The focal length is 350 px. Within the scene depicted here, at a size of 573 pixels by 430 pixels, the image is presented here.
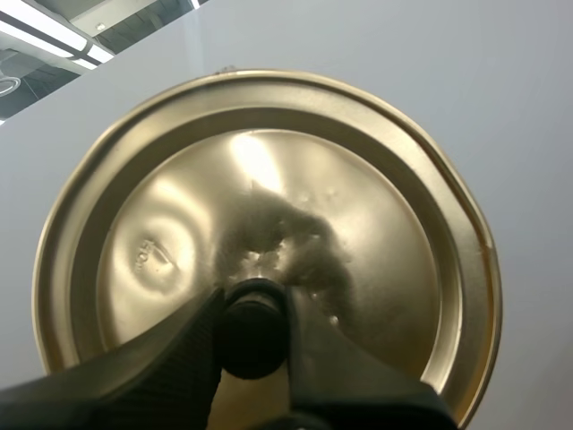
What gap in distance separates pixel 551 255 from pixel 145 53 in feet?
1.641

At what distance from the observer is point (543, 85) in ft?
1.243

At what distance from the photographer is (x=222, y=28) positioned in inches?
16.03

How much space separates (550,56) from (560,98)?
0.155ft

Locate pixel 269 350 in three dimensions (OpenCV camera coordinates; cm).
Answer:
(-0.6, 4.2, 10.4)

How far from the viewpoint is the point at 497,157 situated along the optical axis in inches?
14.89

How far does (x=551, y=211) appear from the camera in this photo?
367 mm

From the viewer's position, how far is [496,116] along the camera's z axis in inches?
15.01

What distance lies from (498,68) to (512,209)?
0.157 m

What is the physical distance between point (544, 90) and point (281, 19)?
304mm

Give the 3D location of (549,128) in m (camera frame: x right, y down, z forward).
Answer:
(0.281, -0.089, 0.376)

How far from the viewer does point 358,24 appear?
15.74 inches

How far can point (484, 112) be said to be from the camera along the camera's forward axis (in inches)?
15.07

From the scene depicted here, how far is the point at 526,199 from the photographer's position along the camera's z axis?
372 millimetres

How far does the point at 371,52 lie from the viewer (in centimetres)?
39.7

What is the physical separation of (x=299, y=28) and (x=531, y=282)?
37.6 cm

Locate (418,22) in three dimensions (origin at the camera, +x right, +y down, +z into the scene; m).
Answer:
(0.146, -0.214, 0.395)

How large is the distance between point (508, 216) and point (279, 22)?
0.335m
